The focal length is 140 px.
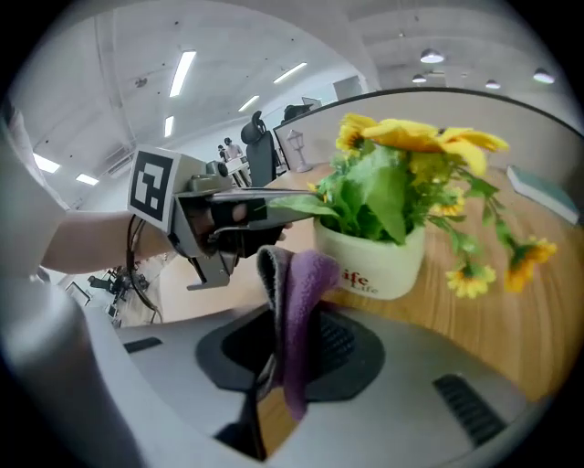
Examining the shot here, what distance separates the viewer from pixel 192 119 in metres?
3.491

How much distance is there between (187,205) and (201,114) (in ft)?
21.367

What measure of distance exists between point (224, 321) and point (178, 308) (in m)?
0.256

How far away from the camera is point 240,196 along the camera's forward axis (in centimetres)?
10.4

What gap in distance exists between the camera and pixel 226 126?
4586 millimetres

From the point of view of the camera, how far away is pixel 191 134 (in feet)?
12.494

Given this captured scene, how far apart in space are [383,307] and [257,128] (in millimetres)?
952

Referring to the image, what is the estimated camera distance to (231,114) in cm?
452.2

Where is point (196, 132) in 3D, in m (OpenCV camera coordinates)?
(-3.623, -3.731, 3.906)

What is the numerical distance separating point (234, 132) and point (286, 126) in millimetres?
6067

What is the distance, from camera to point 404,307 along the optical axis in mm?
104

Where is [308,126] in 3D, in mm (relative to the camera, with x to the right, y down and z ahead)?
(77, -480, 544)

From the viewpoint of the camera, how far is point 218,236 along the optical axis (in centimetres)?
14.0

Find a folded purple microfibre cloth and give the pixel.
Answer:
[297, 303]

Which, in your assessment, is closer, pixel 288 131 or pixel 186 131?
pixel 288 131

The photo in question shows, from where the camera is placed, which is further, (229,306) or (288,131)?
(288,131)

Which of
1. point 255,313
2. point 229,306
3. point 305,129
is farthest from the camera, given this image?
point 305,129

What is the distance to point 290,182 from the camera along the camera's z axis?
54.0 cm

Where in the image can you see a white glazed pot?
(376, 266)
